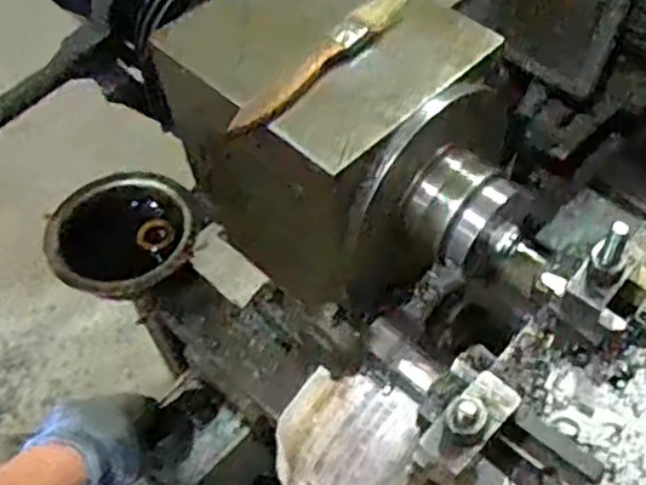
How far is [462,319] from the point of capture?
69.6cm

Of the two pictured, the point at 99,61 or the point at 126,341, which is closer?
the point at 99,61

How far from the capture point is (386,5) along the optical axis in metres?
0.475

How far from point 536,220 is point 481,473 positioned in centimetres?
41.2

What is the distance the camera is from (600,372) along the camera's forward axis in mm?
432

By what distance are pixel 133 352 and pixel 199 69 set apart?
115.0 centimetres

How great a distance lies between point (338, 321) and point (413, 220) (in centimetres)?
10.9

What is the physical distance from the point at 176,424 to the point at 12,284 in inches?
44.78

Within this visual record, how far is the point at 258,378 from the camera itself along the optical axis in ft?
2.268

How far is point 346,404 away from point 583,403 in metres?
0.244

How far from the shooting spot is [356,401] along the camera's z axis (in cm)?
62.3

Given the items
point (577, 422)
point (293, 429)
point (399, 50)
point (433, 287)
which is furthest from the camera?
point (293, 429)

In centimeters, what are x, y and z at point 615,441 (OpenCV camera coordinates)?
(16.3, 11.2, 41.0)

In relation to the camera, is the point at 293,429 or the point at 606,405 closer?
the point at 606,405

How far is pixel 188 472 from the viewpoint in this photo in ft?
2.280

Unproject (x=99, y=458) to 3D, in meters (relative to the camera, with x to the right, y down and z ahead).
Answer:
(-0.163, 0.159, 0.586)

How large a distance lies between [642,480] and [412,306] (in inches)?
9.12

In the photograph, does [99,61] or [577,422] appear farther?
[99,61]

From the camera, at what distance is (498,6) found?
666 millimetres

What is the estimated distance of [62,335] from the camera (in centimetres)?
154.4

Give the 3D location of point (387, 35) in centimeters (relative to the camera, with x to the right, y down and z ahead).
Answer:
(4.1, -13.2, 47.1)

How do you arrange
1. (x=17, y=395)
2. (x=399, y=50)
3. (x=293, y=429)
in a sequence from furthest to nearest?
(x=17, y=395) → (x=293, y=429) → (x=399, y=50)

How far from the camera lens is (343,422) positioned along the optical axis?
0.626 meters
